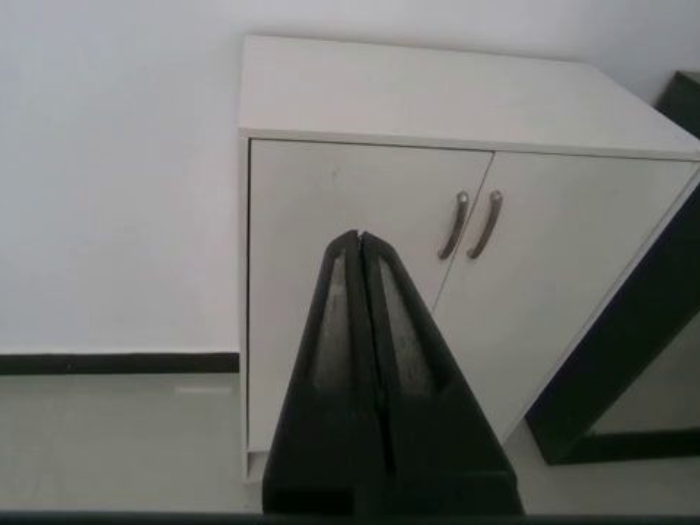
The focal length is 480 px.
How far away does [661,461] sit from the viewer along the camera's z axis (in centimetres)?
105.8

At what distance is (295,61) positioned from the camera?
1.739 feet

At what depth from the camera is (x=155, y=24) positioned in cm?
57.7

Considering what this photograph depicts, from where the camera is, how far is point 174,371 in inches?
39.35

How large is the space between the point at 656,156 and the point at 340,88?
1.051ft

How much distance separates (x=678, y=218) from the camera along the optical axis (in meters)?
0.718

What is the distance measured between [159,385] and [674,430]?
103.9 cm

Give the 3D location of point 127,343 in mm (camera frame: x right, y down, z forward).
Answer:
(-455, 165, 945)

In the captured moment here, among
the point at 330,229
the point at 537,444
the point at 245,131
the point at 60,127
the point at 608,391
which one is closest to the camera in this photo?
the point at 245,131

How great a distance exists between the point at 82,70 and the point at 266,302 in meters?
0.392

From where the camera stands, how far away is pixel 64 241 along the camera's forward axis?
76.0 cm

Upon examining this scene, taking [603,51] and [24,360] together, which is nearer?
[603,51]

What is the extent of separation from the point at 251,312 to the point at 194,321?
454mm

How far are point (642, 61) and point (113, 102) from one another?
0.748 m

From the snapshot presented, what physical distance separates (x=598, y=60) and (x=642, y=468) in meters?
0.841

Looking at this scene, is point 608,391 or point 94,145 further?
point 608,391

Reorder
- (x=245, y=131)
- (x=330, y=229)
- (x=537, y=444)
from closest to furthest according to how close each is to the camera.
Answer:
(x=245, y=131) → (x=330, y=229) → (x=537, y=444)

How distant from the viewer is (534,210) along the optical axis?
510mm

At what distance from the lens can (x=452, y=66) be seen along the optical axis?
59.2 centimetres

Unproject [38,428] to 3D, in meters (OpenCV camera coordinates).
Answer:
(-0.606, 0.322, 0.884)

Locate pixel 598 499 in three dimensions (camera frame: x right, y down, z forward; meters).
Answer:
(0.496, 0.476, 0.980)

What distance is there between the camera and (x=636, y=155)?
485 mm

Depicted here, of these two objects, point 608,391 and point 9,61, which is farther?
point 608,391
